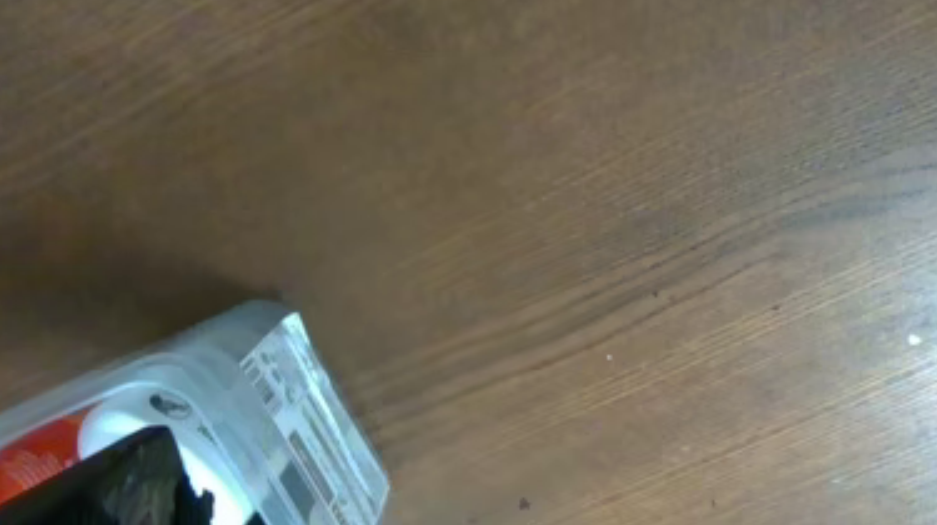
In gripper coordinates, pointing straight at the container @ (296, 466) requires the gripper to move down.
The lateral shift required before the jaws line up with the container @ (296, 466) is 102 mm left.
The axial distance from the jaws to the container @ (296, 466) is 150 mm.
